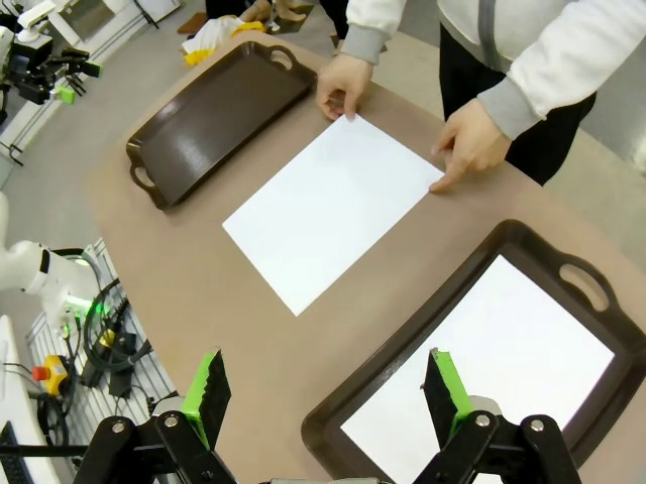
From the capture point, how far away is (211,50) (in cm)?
202.6

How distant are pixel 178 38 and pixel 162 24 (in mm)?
640

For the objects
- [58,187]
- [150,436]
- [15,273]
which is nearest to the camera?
[150,436]

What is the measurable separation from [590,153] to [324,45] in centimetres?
162.4

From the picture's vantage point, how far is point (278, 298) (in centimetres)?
50.8

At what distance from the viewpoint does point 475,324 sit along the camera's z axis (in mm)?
416

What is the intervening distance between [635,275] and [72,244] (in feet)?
8.463

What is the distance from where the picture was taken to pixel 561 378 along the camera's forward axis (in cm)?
35.8

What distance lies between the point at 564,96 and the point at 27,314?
2.741 metres

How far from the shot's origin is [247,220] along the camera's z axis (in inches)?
22.61

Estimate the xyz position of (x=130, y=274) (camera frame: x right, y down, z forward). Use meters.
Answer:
(-0.361, 0.040, 0.607)

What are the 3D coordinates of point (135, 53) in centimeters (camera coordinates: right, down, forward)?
(-180.3, -189.3, 275.7)

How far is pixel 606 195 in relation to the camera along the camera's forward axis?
4.046 ft

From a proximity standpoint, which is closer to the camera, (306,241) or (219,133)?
(306,241)

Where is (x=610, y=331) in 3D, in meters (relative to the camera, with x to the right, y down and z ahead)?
(0.364, 0.100, 0.355)

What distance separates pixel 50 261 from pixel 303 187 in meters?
0.610

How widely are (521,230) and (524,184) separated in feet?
0.305

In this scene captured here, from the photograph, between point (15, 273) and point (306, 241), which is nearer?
point (306, 241)

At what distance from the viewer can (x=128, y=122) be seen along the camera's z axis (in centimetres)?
225.5

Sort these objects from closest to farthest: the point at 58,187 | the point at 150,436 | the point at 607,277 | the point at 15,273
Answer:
the point at 150,436 → the point at 607,277 → the point at 15,273 → the point at 58,187

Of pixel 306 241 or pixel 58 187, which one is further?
pixel 58 187

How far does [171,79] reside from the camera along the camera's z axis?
7.598 ft

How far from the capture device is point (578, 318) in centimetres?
37.8
